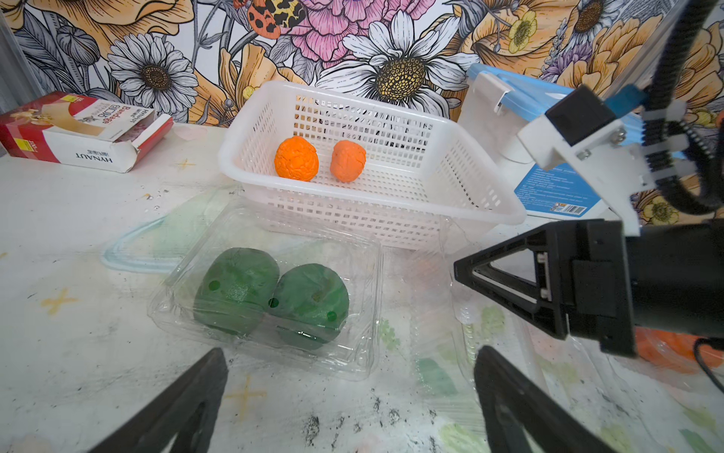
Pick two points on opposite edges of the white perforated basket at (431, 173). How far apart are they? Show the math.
True span ~ 34.5 cm
Opposite edges: (227, 132), (524, 210)
Span in the image = sqrt((524 - 227)**2 + (210 - 132)**2) = 307 px
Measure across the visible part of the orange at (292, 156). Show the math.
True span ~ 6.1 cm
Opposite edges: (276, 154), (318, 161)
Span in the image = sqrt((318 - 276)**2 + (161 - 154)**2) = 43 px
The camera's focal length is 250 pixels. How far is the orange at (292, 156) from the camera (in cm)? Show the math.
Distance = focal length * true span / span in the image = 250 * 6.1 / 43 = 35.5 cm
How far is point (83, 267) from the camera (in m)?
0.24
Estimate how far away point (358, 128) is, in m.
0.46
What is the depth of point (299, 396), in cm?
21.1
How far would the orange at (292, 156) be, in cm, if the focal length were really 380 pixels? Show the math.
Distance = focal length * true span / span in the image = 380 * 6.1 / 43 = 53.9 cm
